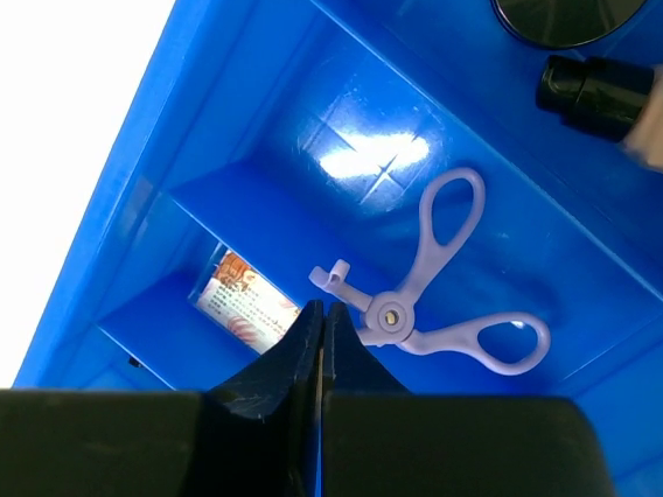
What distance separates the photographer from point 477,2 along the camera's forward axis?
0.16m

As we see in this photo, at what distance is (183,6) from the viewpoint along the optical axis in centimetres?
11.6

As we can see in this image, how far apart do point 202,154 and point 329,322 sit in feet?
0.29

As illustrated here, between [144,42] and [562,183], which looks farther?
[144,42]

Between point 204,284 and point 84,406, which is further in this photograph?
point 204,284

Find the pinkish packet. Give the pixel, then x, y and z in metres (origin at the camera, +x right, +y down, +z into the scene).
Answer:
(243, 308), at (-0.045, 0.031, 0.233)

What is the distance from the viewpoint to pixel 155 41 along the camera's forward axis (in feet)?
0.70

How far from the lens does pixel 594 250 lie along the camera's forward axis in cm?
17.9

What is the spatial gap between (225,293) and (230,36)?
13.5 centimetres

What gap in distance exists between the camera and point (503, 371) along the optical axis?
18.7 cm

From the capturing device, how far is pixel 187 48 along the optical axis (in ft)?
0.40

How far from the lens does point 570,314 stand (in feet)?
0.63

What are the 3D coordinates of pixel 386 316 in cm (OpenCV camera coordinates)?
(2.0, 2.4, 16.4)

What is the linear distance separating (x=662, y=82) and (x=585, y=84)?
0.02 metres

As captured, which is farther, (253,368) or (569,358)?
(569,358)

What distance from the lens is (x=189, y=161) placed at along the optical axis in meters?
0.17

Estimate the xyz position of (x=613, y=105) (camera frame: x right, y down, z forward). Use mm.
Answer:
(88, -44, 139)

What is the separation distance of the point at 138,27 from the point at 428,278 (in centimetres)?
17.5
